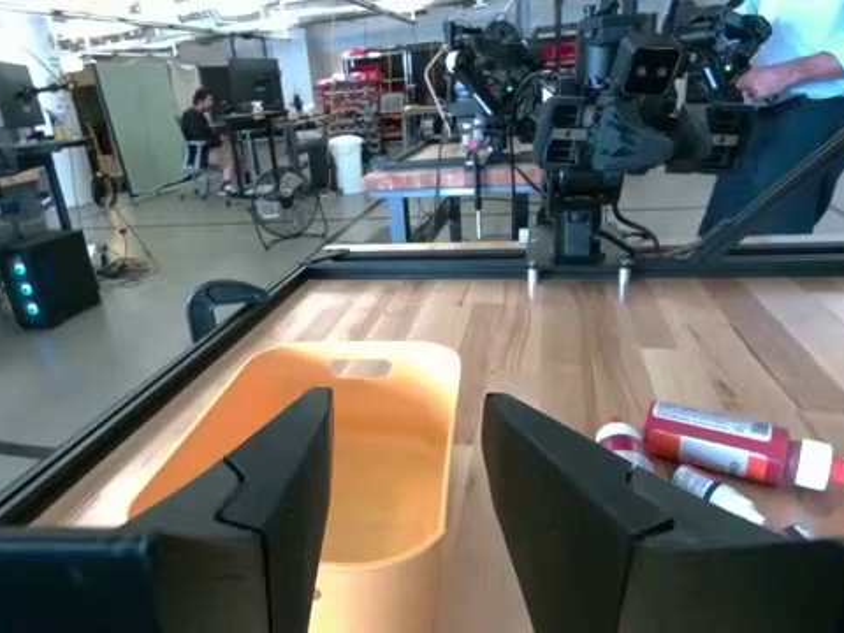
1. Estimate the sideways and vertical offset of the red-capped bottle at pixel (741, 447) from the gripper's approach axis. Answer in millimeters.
212 mm right; 129 mm down
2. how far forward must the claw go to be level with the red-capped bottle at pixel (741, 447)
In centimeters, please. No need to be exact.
Roughly 20 cm
